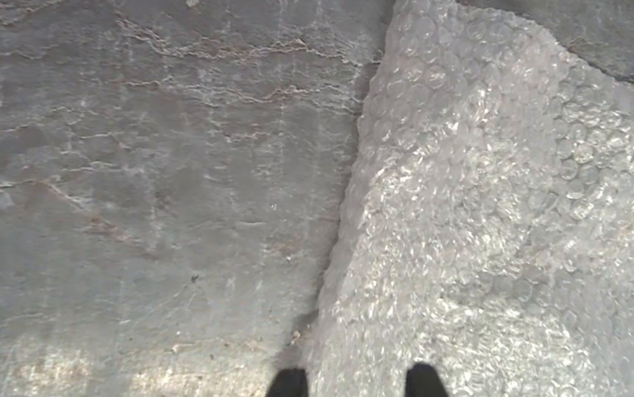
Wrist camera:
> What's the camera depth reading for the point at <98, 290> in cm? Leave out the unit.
21.1
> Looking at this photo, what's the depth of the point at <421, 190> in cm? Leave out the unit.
24.1
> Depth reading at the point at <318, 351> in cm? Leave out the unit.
24.1
